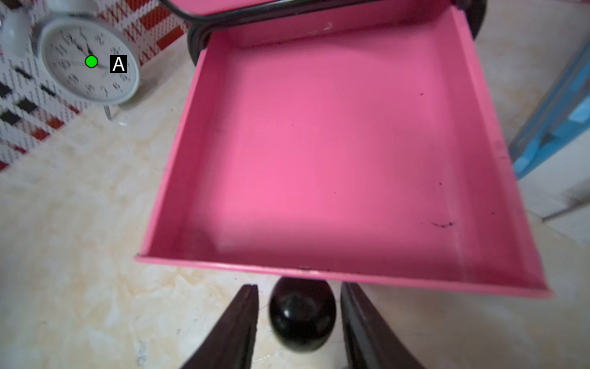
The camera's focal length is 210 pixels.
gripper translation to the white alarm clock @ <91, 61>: Left by 0.296 meters / up by 0.099 meters / forward by 0.268 meters.
